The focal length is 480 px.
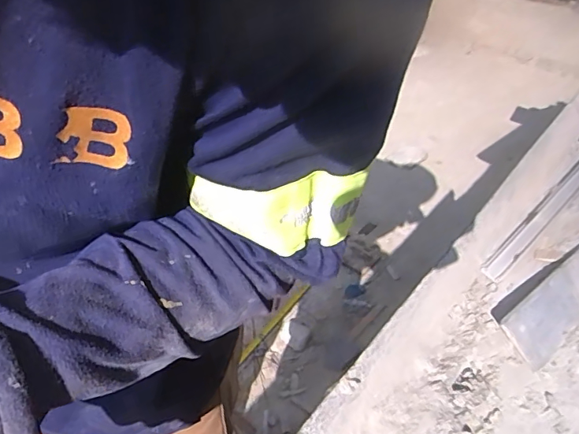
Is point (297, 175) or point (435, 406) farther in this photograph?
point (435, 406)

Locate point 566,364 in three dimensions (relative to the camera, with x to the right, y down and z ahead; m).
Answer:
(0.175, 0.093, 0.318)

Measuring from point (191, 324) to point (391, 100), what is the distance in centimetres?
15.5

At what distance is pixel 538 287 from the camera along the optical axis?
33.5 centimetres

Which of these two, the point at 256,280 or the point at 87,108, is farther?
the point at 256,280

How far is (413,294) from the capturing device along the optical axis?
0.30 meters

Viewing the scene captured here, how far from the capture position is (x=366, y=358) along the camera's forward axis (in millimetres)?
273

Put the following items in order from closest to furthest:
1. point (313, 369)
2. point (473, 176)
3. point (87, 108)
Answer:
1. point (87, 108)
2. point (313, 369)
3. point (473, 176)

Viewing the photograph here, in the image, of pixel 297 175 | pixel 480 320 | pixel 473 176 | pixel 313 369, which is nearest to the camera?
pixel 297 175

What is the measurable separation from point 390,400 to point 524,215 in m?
0.20

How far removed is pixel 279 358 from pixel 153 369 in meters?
1.34

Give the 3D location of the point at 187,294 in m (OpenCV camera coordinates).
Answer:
(-0.054, 0.041, 0.253)

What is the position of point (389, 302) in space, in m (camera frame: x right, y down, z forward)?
(0.351, 0.301, 1.738)

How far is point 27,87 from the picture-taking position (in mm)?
173

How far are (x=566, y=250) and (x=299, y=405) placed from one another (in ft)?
3.88

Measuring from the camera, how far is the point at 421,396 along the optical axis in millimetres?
288

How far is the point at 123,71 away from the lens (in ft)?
0.58

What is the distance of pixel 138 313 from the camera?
9.24 inches

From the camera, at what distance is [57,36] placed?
162mm

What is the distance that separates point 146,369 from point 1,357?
0.298 feet

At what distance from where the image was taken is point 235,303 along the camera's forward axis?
0.891 ft

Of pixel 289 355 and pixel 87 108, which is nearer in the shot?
pixel 87 108

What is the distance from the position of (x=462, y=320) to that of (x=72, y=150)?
26.4 centimetres
